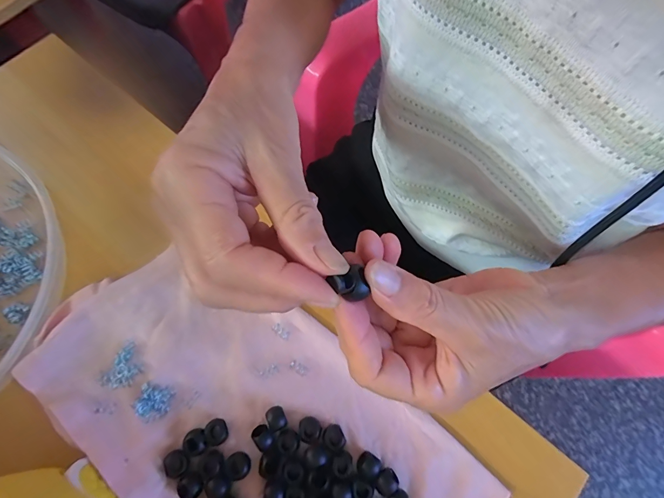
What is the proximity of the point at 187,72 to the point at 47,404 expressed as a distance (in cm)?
93.4

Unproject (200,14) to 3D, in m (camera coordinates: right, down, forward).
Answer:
(-0.245, -0.437, 0.682)

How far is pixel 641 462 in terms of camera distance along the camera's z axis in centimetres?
75.0

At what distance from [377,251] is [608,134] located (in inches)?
5.17

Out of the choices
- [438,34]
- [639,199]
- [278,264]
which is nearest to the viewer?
[278,264]

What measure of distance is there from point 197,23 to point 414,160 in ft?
2.000

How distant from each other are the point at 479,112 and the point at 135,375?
29.0 cm

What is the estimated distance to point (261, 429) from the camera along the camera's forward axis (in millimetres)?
239

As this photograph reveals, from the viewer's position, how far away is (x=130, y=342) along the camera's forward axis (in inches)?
10.17

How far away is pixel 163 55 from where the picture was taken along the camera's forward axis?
0.882 m

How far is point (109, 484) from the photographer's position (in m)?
0.222

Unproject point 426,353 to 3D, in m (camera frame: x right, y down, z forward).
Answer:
(0.047, 0.053, 0.185)

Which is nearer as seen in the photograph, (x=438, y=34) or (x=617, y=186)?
(x=617, y=186)

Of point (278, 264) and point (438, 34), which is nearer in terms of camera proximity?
point (278, 264)

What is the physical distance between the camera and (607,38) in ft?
0.542

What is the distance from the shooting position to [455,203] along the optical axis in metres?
0.330

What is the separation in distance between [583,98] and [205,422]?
0.961 ft

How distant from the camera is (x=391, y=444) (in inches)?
9.69

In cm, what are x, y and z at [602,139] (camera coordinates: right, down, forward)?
(13.7, -5.5, 18.6)

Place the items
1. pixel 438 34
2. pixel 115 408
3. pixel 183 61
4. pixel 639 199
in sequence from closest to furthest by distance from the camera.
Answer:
1. pixel 639 199
2. pixel 438 34
3. pixel 115 408
4. pixel 183 61

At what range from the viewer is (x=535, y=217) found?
25.7cm

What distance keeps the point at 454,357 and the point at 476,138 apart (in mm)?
160

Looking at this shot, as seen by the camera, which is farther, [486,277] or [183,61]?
[183,61]
